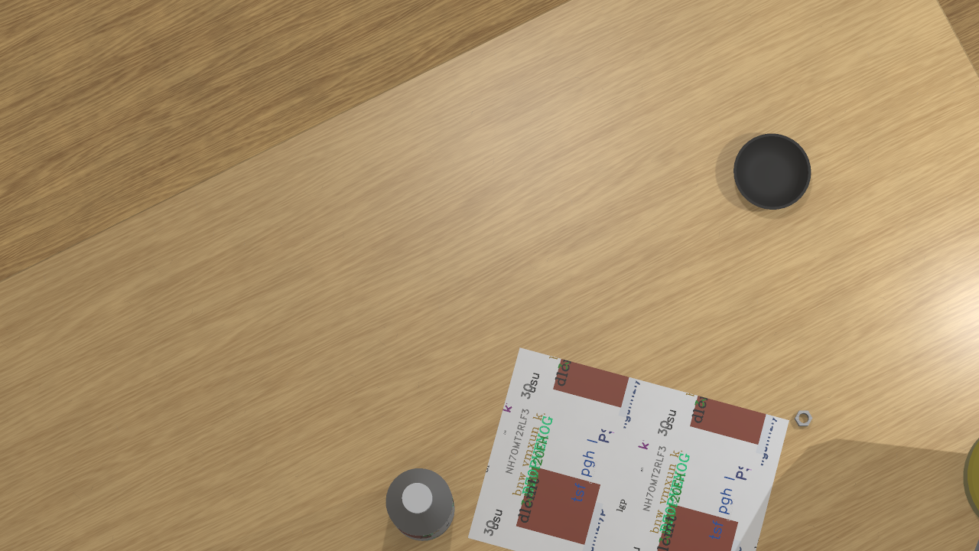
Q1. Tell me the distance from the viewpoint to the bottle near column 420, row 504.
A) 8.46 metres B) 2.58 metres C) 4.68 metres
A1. B

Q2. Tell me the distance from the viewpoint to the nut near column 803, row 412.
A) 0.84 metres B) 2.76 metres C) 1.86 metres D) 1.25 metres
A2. B

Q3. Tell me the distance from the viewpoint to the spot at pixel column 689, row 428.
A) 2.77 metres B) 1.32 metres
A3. A

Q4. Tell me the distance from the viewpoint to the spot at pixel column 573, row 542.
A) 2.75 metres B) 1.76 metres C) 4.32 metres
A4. A

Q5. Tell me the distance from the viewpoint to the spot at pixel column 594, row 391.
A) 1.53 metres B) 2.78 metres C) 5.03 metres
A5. B

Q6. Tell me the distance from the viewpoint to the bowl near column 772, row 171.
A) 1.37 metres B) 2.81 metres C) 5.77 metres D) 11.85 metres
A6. B

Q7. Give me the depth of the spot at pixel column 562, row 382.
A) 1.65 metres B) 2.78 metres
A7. B

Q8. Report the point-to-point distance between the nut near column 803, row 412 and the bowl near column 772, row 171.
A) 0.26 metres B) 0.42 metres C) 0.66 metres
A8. A

